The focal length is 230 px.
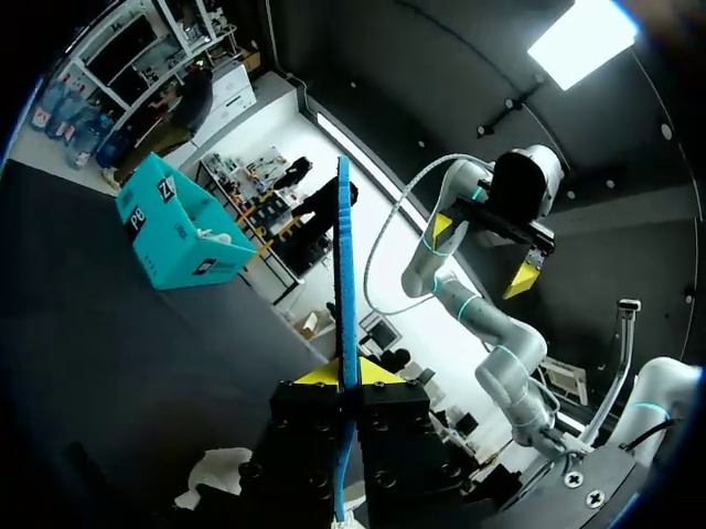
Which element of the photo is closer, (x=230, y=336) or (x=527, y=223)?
(x=527, y=223)

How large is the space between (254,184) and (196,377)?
3482 mm

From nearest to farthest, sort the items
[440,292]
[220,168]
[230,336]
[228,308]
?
1. [230,336]
2. [228,308]
3. [440,292]
4. [220,168]

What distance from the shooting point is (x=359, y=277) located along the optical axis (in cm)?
333.8

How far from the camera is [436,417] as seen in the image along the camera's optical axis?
3080 mm

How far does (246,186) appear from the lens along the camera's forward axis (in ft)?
10.416

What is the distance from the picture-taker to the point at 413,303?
343.7 cm

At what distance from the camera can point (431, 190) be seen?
10.210 feet

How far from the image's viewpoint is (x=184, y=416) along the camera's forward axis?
0.213 meters

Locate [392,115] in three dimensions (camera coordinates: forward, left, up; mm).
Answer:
(2931, -622, 2355)

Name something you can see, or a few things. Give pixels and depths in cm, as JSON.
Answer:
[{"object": "insole", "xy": [348, 266], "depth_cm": 8.9}]

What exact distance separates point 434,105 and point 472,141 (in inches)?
25.85

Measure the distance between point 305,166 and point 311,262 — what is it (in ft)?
3.886

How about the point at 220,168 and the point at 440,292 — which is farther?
the point at 220,168

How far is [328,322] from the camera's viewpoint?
9.782 ft

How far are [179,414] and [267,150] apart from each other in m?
3.896

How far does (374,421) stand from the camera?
0.061 meters

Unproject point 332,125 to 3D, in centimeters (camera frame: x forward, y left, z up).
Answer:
(291.7, 27.0, 211.7)
